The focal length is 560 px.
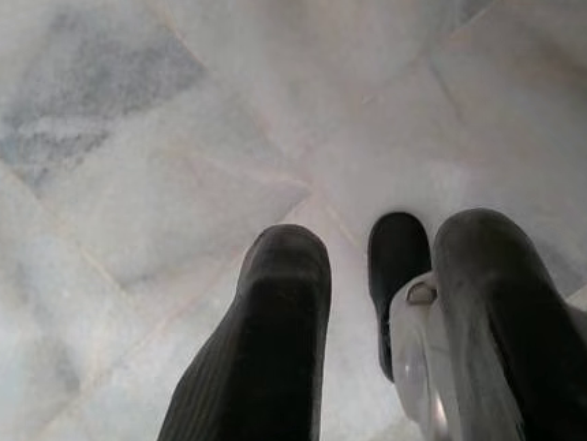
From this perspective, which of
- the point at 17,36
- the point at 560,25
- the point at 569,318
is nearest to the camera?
the point at 569,318

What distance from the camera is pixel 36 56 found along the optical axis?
667 mm

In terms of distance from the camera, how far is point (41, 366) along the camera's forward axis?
694 mm

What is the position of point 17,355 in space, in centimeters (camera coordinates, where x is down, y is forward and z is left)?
(16.3, 69.7, 33.1)

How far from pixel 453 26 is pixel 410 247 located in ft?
0.829

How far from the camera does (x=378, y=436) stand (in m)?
0.648

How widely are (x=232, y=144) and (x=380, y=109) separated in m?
0.173

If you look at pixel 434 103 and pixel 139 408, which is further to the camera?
pixel 139 408

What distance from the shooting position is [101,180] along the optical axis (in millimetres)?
669

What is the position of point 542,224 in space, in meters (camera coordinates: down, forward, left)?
(0.005, 0.611, -0.285)

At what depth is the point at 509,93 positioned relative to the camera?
605mm

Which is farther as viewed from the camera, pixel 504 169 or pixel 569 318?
pixel 504 169

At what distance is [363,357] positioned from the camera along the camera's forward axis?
2.116 ft

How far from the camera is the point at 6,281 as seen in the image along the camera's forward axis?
69.3 cm

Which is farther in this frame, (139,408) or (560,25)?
(139,408)

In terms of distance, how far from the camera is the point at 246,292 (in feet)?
0.267

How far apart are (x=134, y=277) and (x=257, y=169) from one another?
0.636 feet

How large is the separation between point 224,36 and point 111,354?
0.396 metres

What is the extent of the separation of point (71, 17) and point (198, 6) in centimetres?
14.7

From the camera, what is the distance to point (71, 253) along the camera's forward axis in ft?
2.230

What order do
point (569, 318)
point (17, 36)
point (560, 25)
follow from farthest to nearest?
point (17, 36), point (560, 25), point (569, 318)

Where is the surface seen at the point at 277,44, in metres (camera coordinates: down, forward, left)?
(-0.199, 0.631, 0.016)

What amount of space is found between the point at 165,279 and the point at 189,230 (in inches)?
2.55
